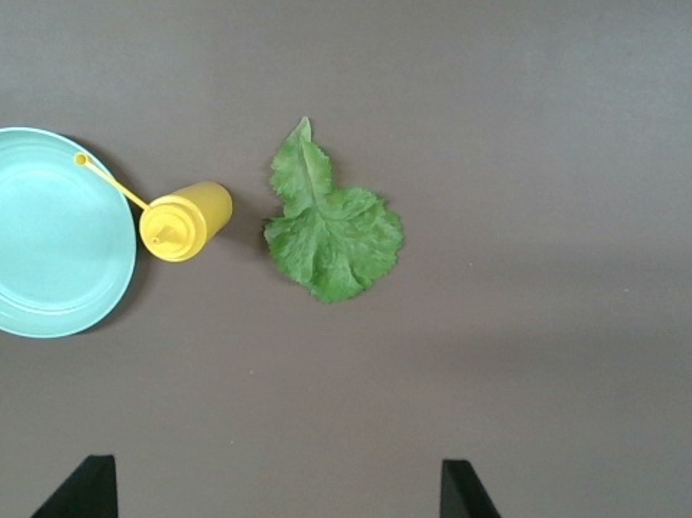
If the lettuce leaf and the bottle at (184, 221) swapped places, on which side of the bottle at (184, 221) would the lettuce leaf then be in the image, left or right?
Options: right | left
left
If this photo were flipped top-to-bottom, would the lettuce leaf be to the right or left of the bottle at (184, 221)?
Options: left | right
right
